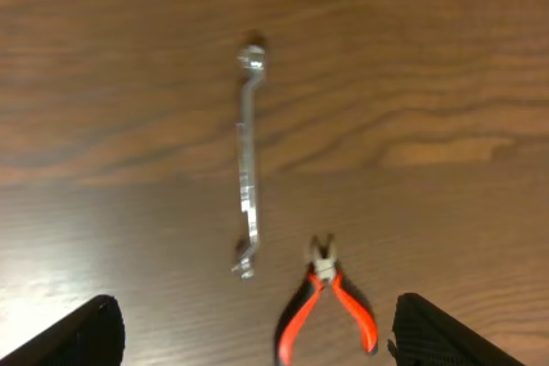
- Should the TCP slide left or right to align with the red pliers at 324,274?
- Right
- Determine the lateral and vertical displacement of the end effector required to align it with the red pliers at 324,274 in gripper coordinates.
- 5.5 cm to the right, 12.8 cm down
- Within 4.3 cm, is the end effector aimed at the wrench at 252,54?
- Yes
